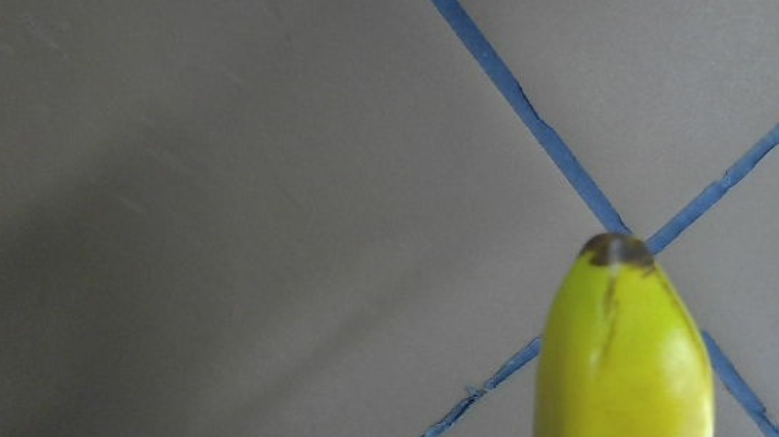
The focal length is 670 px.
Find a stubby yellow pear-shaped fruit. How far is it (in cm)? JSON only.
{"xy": [623, 377], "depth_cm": 12.9}
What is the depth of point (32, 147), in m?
0.290
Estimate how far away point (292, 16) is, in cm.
30.2
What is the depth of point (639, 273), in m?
0.133
